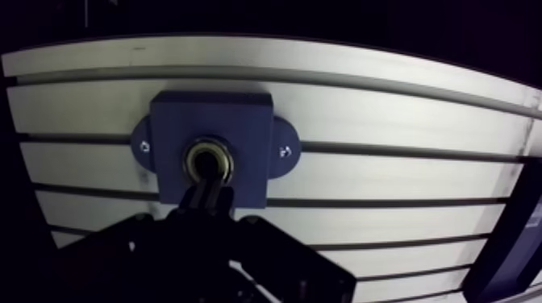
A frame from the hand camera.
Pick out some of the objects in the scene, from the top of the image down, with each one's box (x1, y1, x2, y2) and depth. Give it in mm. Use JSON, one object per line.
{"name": "white slatted panel", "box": [2, 37, 526, 105], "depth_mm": 185}
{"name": "white slatted panel", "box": [8, 80, 530, 155], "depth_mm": 209}
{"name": "blue mounting block", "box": [131, 91, 301, 208], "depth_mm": 190}
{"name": "white slatted panel", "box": [21, 143, 520, 199], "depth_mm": 221}
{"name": "white slatted panel", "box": [36, 192, 503, 244], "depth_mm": 256}
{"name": "white slatted panel", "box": [353, 270, 468, 303], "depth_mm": 311}

